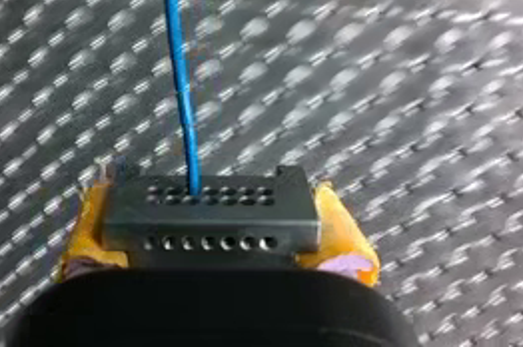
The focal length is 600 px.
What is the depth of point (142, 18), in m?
0.267
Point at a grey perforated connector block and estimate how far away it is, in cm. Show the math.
Pixel: (246, 224)
Edges: (104, 226), (315, 214)
Size in pixels = sqrt((315 - 104)**2 + (226 - 214)**2) = 211 px
Actual size ~ 4.0 cm
Depth = focal length * actual size / size in pixels = 600 * 4.0 / 211 = 11.4 cm
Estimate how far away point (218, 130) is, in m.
0.280
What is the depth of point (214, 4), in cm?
25.9
